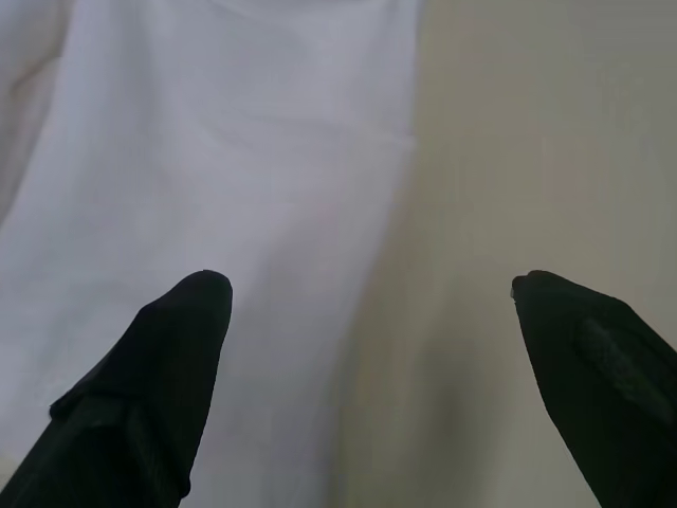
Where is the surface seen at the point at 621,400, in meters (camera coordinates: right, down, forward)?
(0.042, 0.022, 0.062)

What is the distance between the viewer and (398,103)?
8.27 inches

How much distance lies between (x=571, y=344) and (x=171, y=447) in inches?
2.69

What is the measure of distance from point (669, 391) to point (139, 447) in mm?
74

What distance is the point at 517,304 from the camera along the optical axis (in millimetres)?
96

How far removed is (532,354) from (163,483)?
0.074 m

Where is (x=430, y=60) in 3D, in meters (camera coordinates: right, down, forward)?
(0.050, -0.107, 0.227)

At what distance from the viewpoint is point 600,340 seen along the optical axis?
6.6 centimetres

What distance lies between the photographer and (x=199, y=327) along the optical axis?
78 mm

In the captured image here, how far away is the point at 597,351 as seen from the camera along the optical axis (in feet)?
0.217

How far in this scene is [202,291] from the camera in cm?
8.6

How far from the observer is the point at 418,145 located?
204mm

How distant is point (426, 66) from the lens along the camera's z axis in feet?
0.728

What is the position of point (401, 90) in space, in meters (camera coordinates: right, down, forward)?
(0.032, -0.085, 0.213)

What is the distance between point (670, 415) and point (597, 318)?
0.017 m

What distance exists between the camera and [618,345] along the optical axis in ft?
0.208

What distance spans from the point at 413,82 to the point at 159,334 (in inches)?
7.77

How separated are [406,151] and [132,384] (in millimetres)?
169
